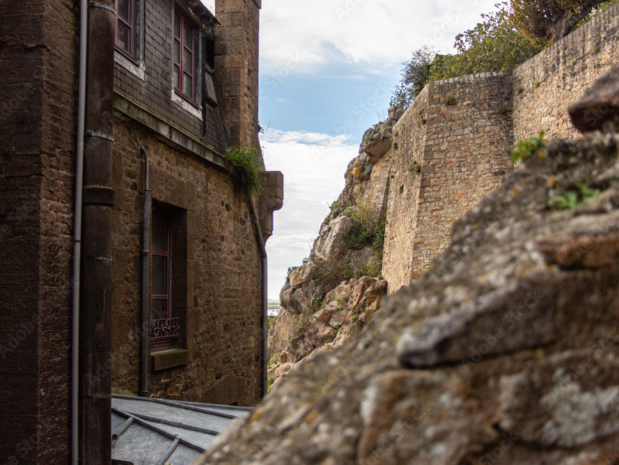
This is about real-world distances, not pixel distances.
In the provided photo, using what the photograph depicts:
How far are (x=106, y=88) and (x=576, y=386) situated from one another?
428cm

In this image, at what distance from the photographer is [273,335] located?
2183 centimetres

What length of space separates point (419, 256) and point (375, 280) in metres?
3.41

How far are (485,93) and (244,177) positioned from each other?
8671mm

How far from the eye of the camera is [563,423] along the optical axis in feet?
4.41

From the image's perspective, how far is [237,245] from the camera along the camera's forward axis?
29.2 feet

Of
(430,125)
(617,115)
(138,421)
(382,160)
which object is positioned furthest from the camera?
(382,160)

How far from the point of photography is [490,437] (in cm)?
128

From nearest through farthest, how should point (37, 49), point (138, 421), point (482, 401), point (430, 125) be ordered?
point (482, 401) → point (37, 49) → point (138, 421) → point (430, 125)

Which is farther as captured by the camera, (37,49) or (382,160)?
(382,160)

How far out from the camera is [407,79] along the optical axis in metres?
22.7

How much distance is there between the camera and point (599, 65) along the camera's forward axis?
1112 cm

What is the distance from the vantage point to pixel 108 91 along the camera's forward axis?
4.56m

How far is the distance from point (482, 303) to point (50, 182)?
11.9 ft

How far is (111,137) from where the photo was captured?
15.1 feet

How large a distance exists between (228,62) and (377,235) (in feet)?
37.1

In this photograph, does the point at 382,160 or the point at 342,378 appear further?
the point at 382,160

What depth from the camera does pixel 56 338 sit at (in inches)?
156

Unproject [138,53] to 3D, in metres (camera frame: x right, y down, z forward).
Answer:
(-2.09, -2.19, 6.59)

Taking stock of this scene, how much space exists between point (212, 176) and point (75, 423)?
4.64 meters

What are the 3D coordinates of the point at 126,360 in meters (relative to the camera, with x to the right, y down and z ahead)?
(-1.93, 1.35, 5.68)

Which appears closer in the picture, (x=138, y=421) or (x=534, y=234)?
(x=534, y=234)

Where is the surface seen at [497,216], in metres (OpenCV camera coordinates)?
(0.59, -0.05, 1.71)
